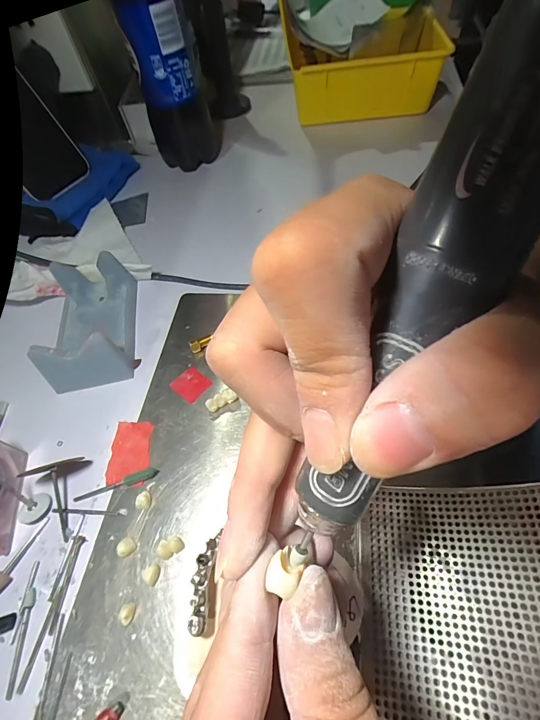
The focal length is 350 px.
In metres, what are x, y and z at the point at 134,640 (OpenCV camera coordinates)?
(-0.070, 0.144, 0.180)

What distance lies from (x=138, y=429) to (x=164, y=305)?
11.5 centimetres

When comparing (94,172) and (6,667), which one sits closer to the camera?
(6,667)

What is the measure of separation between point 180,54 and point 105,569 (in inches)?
17.12

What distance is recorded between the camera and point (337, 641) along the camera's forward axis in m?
0.10

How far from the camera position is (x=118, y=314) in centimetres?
29.4

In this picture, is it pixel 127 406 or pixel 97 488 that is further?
pixel 127 406

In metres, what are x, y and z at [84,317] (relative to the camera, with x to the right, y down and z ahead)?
(-0.156, -0.036, 0.296)

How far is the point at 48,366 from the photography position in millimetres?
245

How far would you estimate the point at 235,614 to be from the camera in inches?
3.69

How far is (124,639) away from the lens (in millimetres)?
180

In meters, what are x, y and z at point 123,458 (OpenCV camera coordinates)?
(-0.097, 0.065, 0.231)

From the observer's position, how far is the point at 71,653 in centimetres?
18.0

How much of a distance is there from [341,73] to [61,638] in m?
0.56

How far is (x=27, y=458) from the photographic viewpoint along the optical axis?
241 mm

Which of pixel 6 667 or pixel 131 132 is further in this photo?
pixel 131 132

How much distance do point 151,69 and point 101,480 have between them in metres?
0.38

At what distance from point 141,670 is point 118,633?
0.02 metres

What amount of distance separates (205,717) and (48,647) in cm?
15.6

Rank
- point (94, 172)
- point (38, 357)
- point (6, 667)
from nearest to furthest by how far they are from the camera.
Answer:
point (6, 667) < point (38, 357) < point (94, 172)

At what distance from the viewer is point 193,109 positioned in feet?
1.24

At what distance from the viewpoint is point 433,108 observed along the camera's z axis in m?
0.44

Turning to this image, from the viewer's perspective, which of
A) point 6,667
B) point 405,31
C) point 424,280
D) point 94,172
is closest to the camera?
point 424,280
